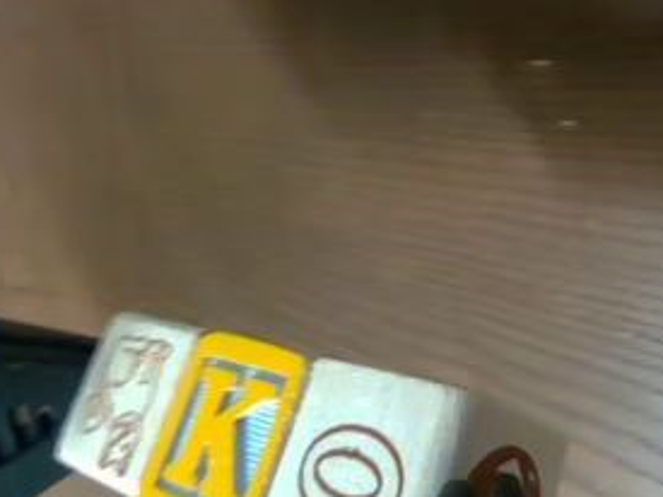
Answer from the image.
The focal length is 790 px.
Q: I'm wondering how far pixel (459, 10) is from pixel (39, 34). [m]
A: approximately 0.335 m
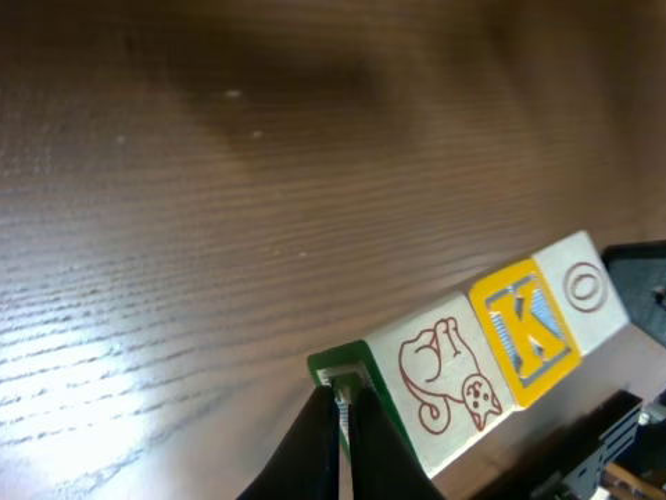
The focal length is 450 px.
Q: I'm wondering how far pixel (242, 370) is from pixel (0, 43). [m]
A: approximately 0.145 m
